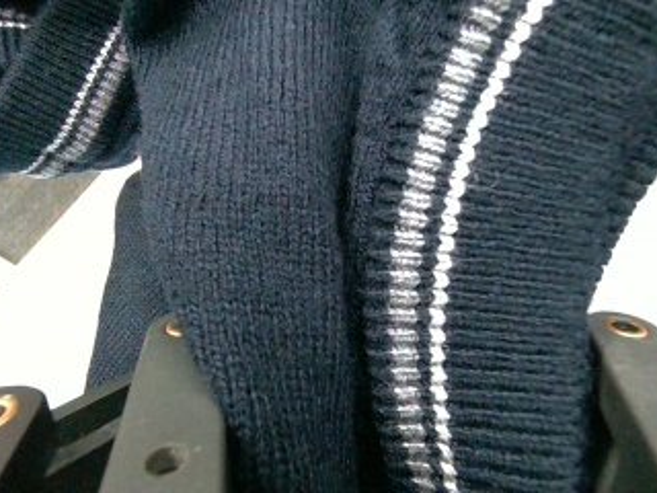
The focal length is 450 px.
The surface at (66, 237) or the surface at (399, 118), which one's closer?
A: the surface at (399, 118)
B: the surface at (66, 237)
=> A
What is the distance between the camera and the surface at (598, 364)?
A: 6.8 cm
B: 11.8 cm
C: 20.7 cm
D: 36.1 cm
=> A
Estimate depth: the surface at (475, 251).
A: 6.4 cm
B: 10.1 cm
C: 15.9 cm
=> A
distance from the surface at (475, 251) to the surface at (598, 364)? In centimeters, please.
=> 2.8 cm.
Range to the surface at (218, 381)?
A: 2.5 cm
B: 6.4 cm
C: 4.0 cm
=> B
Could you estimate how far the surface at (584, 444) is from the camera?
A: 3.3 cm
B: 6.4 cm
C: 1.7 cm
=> B
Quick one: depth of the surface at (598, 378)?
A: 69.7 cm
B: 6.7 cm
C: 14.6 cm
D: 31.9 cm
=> B
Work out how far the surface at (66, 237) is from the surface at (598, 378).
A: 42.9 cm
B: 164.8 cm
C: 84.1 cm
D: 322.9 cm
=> A
